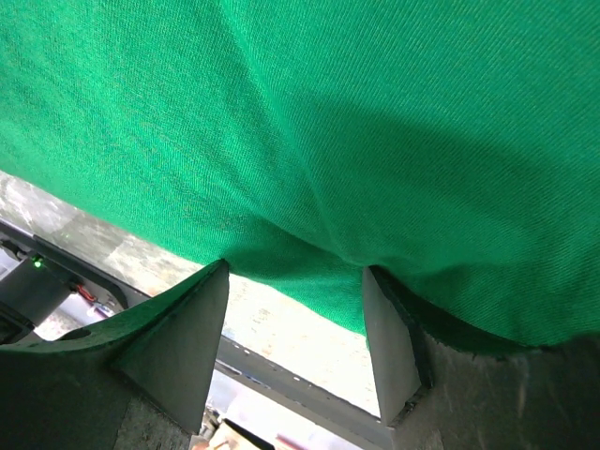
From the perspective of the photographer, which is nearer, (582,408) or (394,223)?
(582,408)

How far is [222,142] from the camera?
106mm

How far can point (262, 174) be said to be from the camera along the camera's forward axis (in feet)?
0.36

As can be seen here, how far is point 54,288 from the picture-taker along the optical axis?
1.349 feet

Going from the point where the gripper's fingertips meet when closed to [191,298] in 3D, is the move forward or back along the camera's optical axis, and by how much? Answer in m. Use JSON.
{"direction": "back", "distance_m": 0.047}

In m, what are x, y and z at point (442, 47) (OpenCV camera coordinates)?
(0.025, -0.032, 0.067)

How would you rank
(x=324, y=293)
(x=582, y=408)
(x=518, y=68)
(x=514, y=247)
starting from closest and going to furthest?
(x=582, y=408) → (x=518, y=68) → (x=514, y=247) → (x=324, y=293)

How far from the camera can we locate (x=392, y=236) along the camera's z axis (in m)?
0.10

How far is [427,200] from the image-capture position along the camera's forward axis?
9.0 centimetres

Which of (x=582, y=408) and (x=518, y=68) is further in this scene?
(x=518, y=68)

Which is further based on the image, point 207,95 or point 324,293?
point 324,293

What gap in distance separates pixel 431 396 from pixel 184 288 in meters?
0.07

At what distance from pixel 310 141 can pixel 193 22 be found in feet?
0.13

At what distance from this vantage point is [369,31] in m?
0.07

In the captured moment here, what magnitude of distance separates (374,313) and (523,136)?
0.07 m

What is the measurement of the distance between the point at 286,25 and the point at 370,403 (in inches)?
11.48

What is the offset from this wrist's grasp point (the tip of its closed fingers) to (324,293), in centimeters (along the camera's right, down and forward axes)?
(1.3, 1.1, 0.5)

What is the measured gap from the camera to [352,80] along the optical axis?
7.8 centimetres

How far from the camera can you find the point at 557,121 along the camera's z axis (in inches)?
2.66

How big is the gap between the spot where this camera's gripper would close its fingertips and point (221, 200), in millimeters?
44

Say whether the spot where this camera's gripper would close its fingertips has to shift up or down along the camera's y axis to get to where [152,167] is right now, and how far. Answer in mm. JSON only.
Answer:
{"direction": "up", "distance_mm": 37}

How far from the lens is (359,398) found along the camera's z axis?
29.8cm

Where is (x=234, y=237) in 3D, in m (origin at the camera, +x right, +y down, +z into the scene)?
(-0.027, 0.005, 0.136)

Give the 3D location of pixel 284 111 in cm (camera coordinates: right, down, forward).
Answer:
(-0.6, -2.8, 9.1)

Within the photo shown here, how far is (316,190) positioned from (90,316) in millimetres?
586

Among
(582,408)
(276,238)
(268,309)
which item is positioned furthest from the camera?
(268,309)
